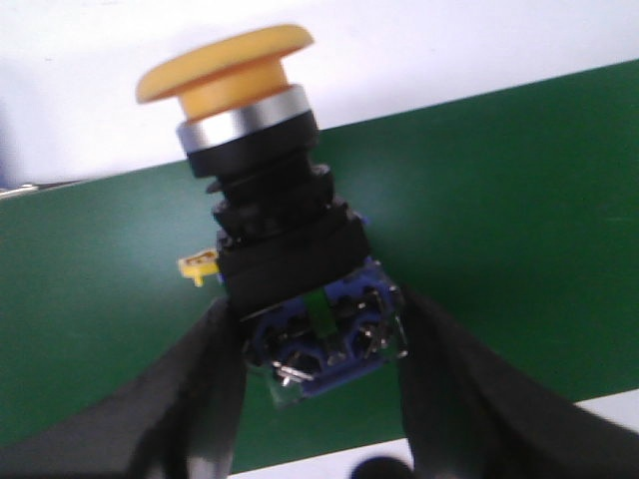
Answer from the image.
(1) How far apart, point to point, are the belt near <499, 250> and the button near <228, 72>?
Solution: My estimate is 0.16 meters.
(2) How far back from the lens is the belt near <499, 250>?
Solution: Around 0.22 meters.
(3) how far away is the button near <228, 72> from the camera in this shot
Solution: I'd estimate 0.10 meters.
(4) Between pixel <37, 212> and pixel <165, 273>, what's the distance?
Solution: It's about 0.06 meters.
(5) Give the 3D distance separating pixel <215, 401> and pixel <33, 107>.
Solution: approx 0.26 meters
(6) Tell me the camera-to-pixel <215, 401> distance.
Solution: 0.09 meters, roughly.
